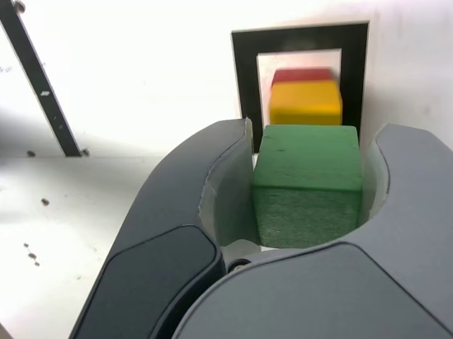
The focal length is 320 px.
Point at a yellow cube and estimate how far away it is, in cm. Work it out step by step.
Location: (312, 101)
Opposite edges: (269, 102), (342, 102)
Size in pixels = 342 - 269 = 73 px
Real size ≈ 4.1 cm
Depth = focal length × real size / size in pixels = 320 × 4.1 / 73 = 18.0 cm
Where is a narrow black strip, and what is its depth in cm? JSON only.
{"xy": [48, 102], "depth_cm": 29.5}
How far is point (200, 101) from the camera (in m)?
0.270
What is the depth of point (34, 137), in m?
0.320
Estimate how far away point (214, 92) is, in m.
0.265
